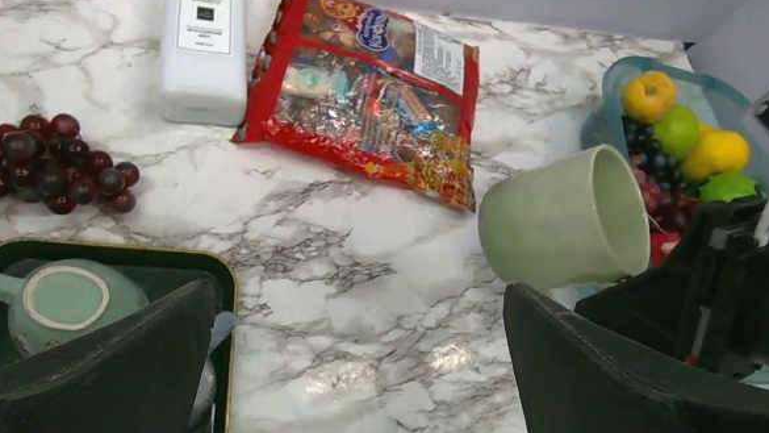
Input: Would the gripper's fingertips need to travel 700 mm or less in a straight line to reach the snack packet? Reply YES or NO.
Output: YES.
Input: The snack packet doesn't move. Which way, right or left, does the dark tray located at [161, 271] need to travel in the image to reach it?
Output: right
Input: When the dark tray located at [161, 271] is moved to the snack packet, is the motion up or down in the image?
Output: up
